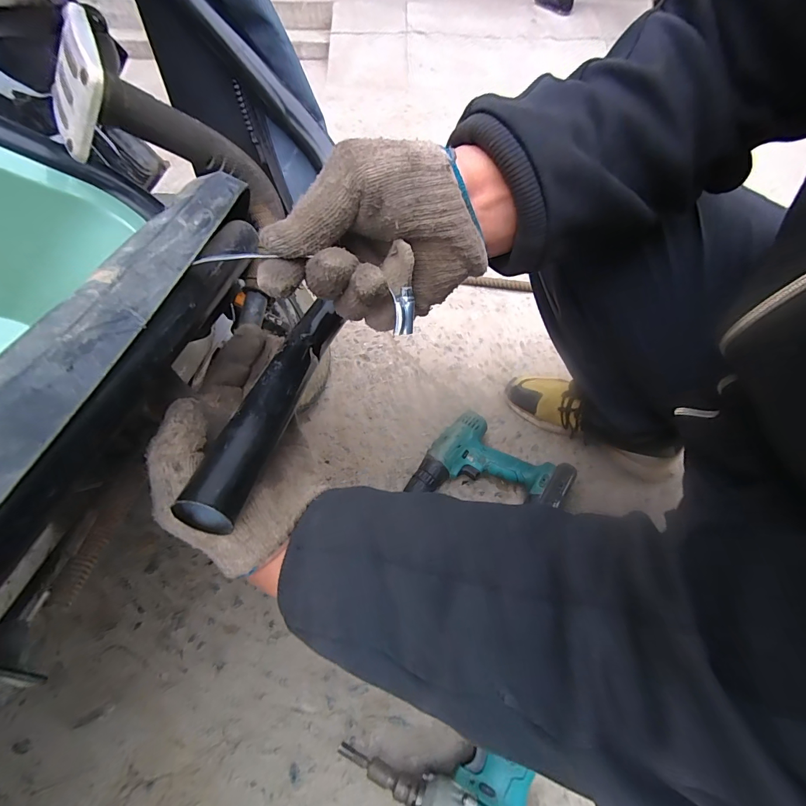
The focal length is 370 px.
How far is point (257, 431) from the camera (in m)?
0.228
